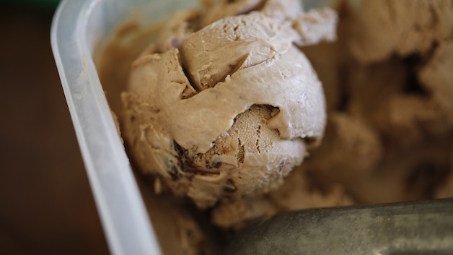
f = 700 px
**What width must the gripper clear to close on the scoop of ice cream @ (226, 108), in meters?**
0.053 m

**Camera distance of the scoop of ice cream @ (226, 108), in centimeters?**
18.0 cm

